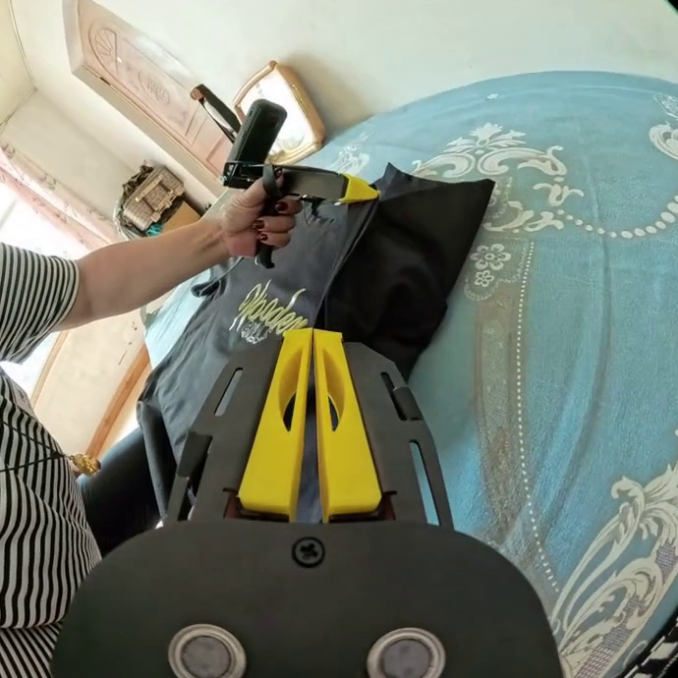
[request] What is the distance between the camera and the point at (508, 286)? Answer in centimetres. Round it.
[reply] roughly 22 centimetres
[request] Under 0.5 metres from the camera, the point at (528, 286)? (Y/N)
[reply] Y
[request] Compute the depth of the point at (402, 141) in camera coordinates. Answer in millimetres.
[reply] roughly 507 millimetres
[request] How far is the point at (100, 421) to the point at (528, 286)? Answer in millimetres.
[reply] roughly 4308 millimetres
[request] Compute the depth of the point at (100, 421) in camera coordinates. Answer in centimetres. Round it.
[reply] roughly 270 centimetres
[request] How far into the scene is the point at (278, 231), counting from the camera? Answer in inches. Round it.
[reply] roughly 11 inches
